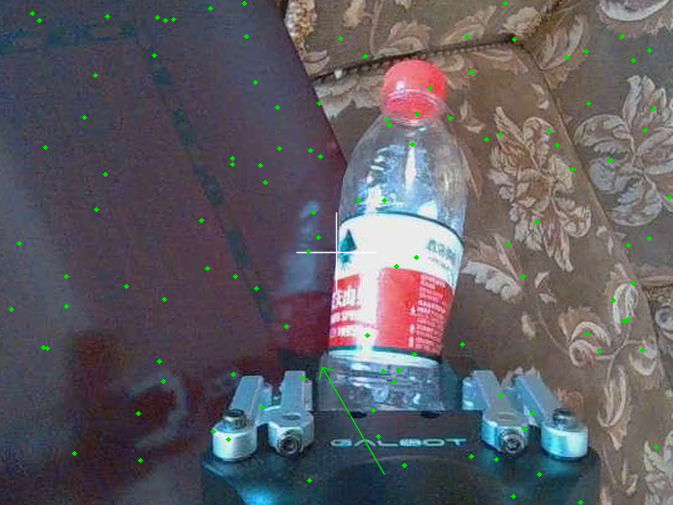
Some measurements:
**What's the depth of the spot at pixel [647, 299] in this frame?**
approx. 103cm

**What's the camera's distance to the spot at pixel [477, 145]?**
approx. 84cm

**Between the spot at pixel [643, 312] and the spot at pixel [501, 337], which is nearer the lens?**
the spot at pixel [501, 337]

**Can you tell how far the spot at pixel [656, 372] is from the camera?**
approx. 98cm

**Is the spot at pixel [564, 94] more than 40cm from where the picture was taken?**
yes

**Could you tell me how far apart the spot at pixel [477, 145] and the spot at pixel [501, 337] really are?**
approx. 33cm

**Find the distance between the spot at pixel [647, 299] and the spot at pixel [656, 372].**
approx. 15cm

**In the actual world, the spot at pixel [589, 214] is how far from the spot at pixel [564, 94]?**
approx. 25cm

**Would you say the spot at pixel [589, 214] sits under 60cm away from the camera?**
no

